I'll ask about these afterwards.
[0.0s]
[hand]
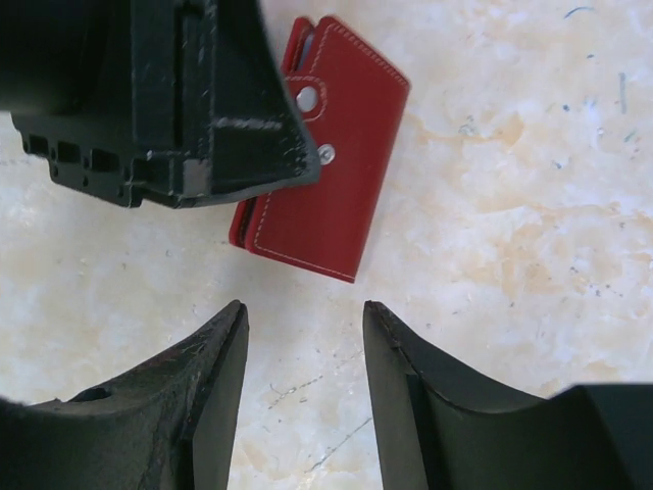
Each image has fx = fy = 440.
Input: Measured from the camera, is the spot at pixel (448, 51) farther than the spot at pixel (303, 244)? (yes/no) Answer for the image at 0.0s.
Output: Yes.
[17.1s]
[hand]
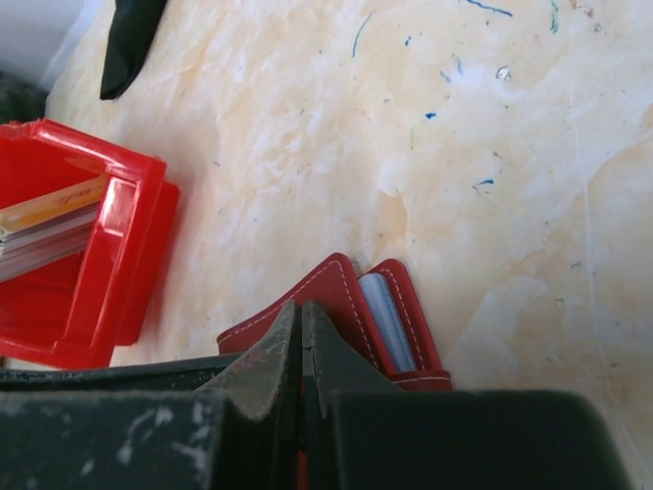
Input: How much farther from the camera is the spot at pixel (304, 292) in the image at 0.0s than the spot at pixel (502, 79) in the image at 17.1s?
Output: 3.8 inches.
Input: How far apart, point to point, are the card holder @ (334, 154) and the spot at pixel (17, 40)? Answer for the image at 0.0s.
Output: 5.0 inches.
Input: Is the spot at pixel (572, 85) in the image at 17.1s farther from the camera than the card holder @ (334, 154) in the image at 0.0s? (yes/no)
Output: No.
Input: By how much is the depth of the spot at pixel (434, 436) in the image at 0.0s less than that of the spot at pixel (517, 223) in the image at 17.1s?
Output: 2.3 inches.
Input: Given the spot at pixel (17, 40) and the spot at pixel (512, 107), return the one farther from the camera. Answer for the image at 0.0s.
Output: The spot at pixel (512, 107).
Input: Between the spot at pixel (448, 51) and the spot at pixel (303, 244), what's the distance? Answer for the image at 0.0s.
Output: 5.7 inches.
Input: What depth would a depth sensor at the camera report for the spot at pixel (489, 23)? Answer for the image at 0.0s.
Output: 9.9 inches.
